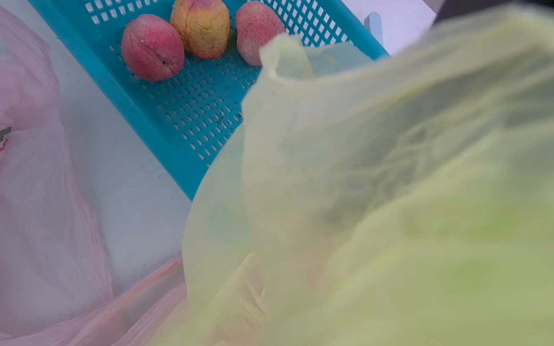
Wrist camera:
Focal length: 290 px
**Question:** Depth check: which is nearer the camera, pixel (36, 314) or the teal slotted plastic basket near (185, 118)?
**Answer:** Pixel (36, 314).

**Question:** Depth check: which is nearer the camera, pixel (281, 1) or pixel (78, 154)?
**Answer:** Pixel (78, 154).

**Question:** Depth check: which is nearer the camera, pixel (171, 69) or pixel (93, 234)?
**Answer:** Pixel (93, 234).

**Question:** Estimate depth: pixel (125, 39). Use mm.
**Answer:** 334 millimeters.

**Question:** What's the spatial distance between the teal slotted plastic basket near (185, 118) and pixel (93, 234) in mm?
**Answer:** 148 millimeters.

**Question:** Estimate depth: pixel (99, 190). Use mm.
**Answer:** 322 millimeters.

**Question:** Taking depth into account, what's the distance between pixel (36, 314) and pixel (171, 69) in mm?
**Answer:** 255 millimeters.

